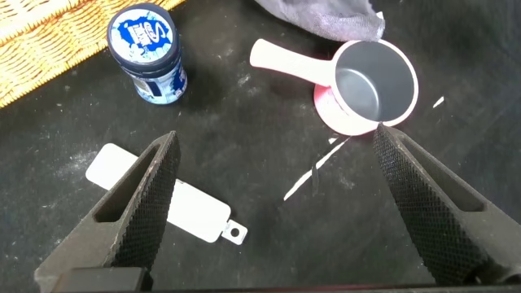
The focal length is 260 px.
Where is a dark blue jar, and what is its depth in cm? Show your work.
Pixel: (146, 53)
Edge pixels: (120, 66), (180, 42)
Span in pixels = √((180 − 120)² + (66 − 42)²) = 65 px
Physical span ≈ 4.5 cm
Depth = focal length × physical span / span in pixels = 260 × 4.5 / 65 = 18.0 cm
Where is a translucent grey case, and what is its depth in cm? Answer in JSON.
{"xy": [195, 214], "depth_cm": 22.9}
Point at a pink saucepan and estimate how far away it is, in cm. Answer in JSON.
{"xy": [370, 81], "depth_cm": 29.2}
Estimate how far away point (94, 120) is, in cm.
24.2
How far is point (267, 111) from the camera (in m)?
0.27
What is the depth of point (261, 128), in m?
0.27
